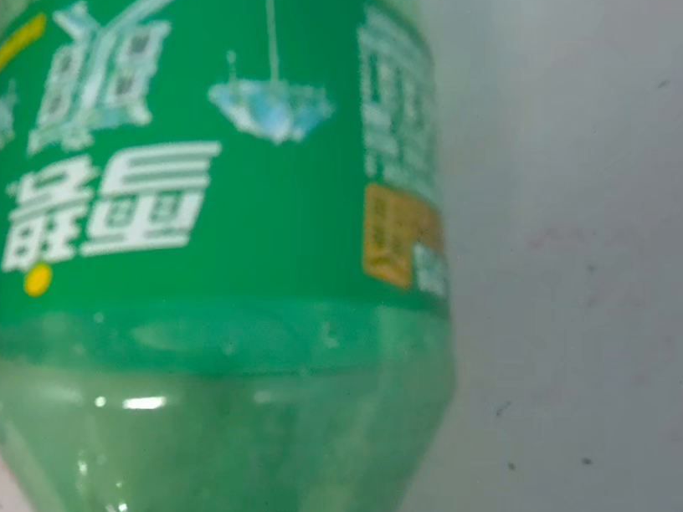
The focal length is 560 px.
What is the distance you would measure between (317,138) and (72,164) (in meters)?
0.025

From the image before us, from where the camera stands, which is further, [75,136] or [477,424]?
[477,424]

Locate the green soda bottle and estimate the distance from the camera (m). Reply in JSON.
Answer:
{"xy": [207, 175], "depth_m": 0.056}

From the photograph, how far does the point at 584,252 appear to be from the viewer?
0.107 meters

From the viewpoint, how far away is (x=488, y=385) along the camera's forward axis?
0.102 metres

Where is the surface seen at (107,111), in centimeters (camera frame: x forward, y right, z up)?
(5.7, -2.4, 1.4)

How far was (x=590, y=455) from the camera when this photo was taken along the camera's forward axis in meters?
0.098

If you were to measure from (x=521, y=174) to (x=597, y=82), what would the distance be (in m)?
0.019

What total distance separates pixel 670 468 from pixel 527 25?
0.075 metres

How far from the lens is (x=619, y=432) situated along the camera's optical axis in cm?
9.8

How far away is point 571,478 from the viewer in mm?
97

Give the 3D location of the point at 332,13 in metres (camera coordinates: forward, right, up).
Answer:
(0.068, -0.002, 0.024)

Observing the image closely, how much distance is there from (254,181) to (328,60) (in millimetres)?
17

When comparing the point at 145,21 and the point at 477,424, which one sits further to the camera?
the point at 477,424

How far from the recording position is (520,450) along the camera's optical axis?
0.324ft

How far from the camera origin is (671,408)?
0.324ft

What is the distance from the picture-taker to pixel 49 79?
6.0 centimetres
